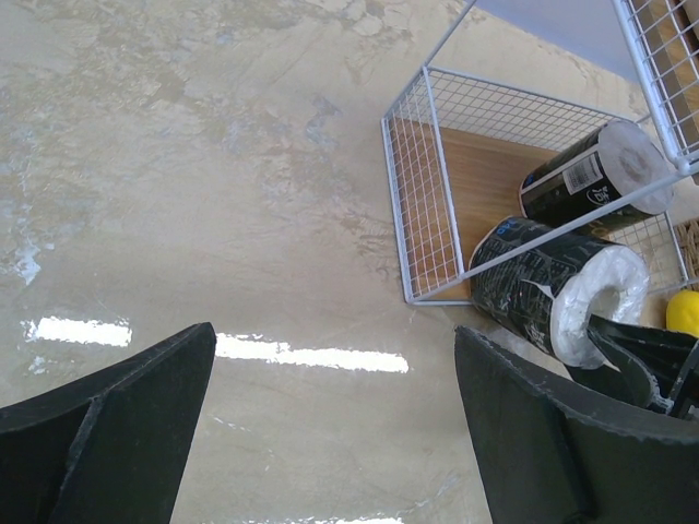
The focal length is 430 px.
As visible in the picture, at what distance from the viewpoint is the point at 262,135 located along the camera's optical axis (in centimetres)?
37.7

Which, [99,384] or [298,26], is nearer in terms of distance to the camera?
[99,384]

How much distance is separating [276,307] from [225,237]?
0.225 feet

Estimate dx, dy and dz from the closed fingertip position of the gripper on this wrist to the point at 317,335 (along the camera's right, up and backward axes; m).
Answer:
(-0.023, -0.032, -0.194)

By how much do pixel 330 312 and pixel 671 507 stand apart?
11.99 inches

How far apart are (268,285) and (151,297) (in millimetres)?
85

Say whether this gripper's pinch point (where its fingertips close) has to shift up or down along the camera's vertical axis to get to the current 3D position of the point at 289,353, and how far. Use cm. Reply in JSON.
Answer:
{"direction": "down", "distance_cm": 4.3}

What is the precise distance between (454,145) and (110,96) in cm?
32.4

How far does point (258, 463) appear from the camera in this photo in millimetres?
297

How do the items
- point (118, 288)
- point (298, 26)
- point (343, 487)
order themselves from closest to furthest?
1. point (118, 288)
2. point (343, 487)
3. point (298, 26)

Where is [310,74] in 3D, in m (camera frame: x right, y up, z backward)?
(-0.045, 0.189, -0.421)

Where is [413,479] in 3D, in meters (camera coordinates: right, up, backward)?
(0.045, -0.171, -0.338)

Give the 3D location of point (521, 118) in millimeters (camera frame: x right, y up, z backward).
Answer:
(207, 185, -530)

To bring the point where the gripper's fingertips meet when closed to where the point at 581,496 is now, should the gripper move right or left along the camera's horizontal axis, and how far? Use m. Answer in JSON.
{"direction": "right", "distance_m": 0.045}

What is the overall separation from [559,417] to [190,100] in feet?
1.226

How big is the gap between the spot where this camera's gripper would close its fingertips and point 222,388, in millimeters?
188

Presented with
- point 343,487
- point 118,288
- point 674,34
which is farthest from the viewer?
point 343,487

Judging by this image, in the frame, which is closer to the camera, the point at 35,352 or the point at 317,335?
the point at 35,352

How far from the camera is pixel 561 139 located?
0.552 meters

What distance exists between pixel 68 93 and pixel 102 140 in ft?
0.146

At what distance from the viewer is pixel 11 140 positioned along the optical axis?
29.4 cm

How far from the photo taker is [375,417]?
341 millimetres

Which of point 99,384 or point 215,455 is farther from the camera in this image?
point 215,455

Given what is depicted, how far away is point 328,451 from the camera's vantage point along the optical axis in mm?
318

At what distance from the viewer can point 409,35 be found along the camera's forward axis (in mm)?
500

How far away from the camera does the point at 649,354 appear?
283mm

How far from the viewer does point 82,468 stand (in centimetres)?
7.4
